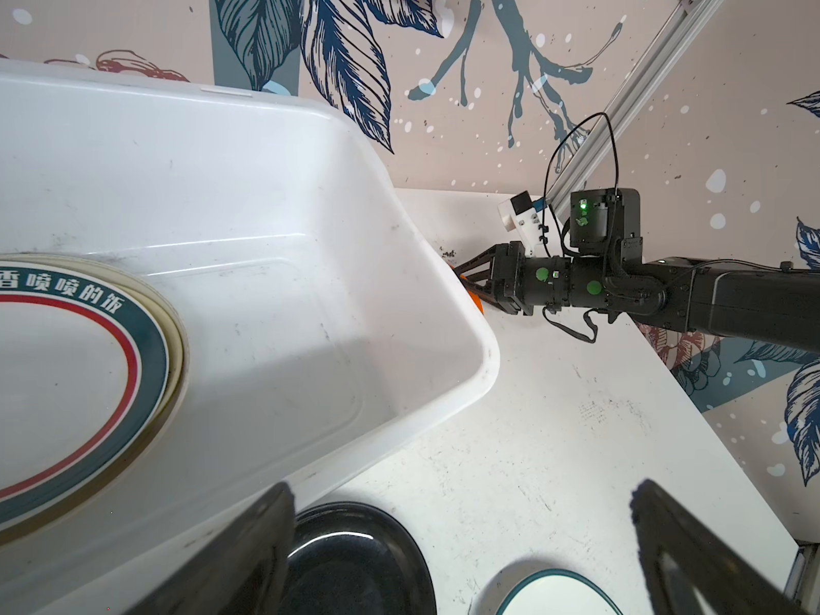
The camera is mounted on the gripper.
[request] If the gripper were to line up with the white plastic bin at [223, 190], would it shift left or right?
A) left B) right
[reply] A)
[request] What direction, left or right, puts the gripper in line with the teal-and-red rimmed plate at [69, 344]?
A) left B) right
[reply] A)
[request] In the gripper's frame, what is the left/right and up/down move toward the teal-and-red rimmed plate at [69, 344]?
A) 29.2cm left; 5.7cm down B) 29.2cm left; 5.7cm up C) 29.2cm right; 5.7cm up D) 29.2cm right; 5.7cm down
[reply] A)
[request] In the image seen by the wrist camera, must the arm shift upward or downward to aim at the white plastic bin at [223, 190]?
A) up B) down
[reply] A)
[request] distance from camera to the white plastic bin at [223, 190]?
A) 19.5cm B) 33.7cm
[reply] B)
